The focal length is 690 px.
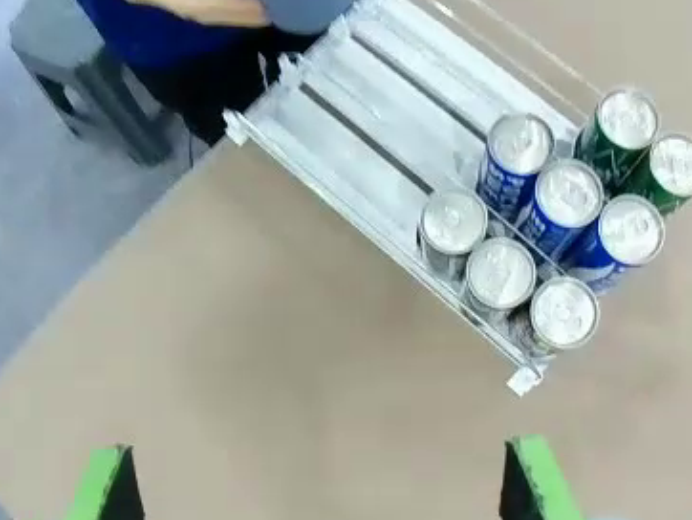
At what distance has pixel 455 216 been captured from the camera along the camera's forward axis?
513 millimetres

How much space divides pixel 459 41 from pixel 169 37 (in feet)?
1.021

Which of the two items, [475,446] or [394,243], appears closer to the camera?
[475,446]

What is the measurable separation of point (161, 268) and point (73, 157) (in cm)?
118.9

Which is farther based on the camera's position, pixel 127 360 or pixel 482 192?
pixel 127 360

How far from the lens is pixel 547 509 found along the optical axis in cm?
11.3

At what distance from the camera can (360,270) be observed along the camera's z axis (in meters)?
0.637

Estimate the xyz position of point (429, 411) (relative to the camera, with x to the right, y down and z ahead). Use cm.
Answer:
(7.5, 13.6, 60.4)

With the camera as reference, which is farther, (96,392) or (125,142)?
(125,142)

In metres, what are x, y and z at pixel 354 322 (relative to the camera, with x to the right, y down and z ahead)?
(0.008, 0.057, 0.628)

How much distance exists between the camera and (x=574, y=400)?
593 mm

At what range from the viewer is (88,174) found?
1.671 metres

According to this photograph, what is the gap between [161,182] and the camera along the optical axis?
64.84 inches

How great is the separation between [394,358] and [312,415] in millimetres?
91

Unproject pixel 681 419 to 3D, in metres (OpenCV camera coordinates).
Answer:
(0.312, 0.149, 0.578)

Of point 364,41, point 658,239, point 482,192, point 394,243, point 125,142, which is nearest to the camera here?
point 658,239

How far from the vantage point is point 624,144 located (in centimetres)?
49.3

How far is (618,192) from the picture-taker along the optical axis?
57.2cm

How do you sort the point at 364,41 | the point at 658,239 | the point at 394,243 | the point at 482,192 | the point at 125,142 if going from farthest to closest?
the point at 125,142, the point at 364,41, the point at 394,243, the point at 482,192, the point at 658,239

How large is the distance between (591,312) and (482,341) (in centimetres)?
14.3

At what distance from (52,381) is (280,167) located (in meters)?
0.315

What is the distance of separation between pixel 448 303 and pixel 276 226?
0.178m

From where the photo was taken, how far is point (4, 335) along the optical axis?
158.2cm
